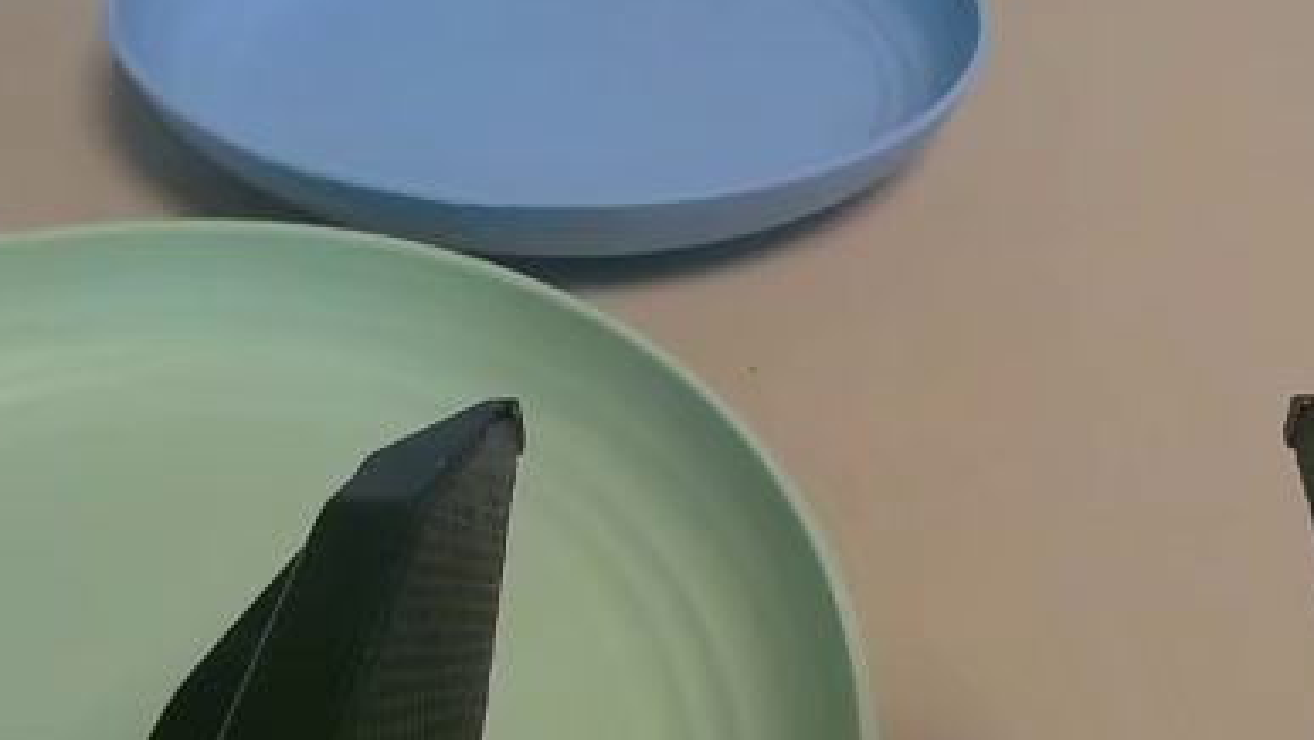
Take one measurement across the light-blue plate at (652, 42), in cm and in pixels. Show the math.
Real span ≈ 18.8 cm
Edge pixels: (113, 42), (979, 42)
Span in the image = 979 - 113 = 866 px
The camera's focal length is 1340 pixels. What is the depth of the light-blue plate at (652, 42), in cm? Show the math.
Distance from the camera = focal length · real span / span in the image = 1340 · 18.8 / 866 = 29.1 cm
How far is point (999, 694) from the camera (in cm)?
20.1
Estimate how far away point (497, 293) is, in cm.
23.7
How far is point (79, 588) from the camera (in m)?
0.191
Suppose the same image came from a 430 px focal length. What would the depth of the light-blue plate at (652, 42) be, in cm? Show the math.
Distance from the camera = focal length · real span / span in the image = 430 · 18.8 / 866 = 9.3 cm
